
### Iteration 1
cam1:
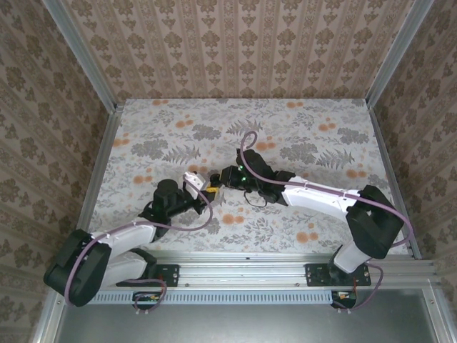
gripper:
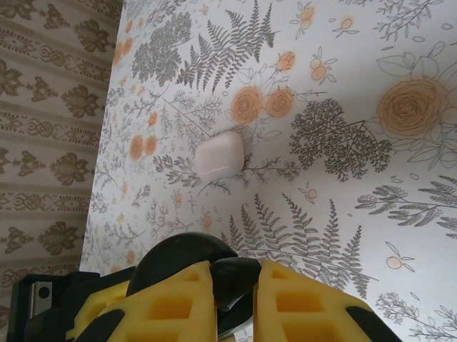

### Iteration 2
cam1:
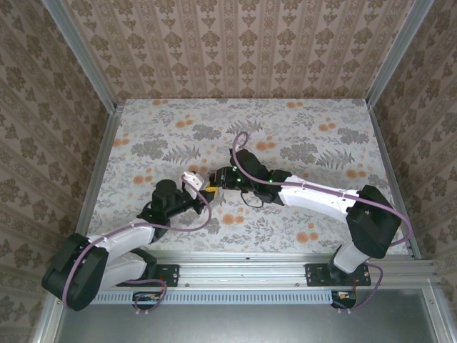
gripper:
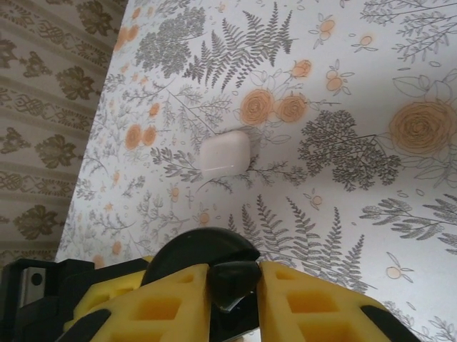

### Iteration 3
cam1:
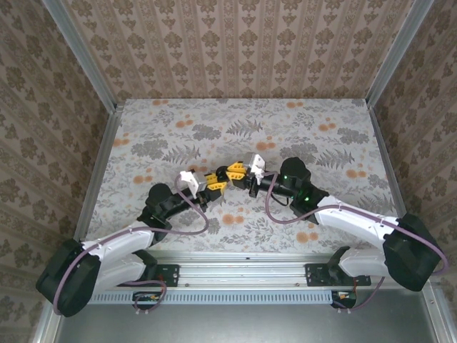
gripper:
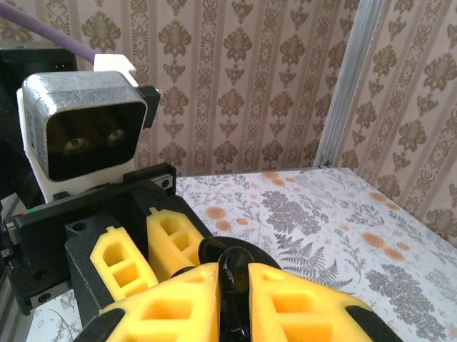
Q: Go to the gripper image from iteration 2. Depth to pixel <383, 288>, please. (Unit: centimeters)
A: 19.1
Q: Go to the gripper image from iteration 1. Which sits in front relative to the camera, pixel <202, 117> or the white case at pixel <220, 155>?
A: white case at pixel <220, 155>
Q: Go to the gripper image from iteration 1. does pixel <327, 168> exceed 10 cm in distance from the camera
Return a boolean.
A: true
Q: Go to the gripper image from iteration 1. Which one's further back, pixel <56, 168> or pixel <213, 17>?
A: pixel <56, 168>
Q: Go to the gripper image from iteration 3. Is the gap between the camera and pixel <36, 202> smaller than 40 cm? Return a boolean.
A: true
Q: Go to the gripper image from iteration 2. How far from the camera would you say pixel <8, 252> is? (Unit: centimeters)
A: 50.5
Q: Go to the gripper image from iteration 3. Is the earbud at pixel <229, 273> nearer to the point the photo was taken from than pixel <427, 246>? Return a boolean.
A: true
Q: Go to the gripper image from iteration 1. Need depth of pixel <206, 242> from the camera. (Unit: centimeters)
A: 10.4
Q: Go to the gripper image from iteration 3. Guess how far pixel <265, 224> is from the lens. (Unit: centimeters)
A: 53.5
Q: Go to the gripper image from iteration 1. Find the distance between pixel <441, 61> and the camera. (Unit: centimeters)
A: 17.7
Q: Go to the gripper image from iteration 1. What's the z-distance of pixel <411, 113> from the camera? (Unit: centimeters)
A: 18.5
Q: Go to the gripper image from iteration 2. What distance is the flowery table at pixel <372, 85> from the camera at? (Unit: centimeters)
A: 22.3
